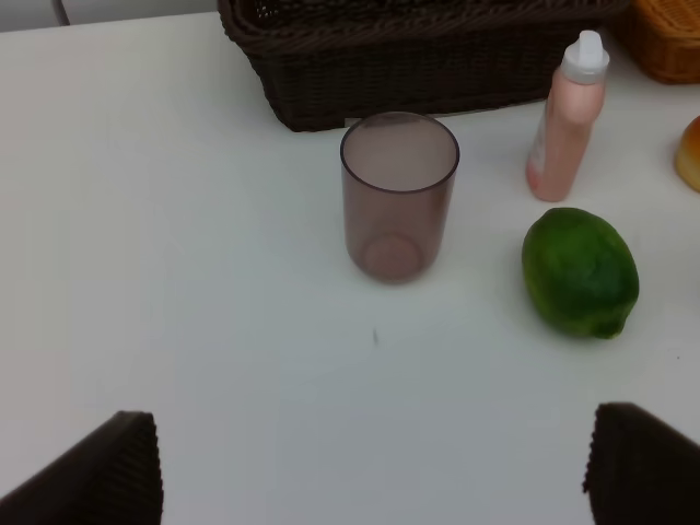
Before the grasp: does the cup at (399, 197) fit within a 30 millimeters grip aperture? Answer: nope
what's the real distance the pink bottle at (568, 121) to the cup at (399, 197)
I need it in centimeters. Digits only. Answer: 14.3
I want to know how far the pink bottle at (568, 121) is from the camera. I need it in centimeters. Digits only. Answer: 45.0
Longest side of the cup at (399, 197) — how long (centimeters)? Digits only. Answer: 11.6
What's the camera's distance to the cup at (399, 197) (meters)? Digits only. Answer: 0.391
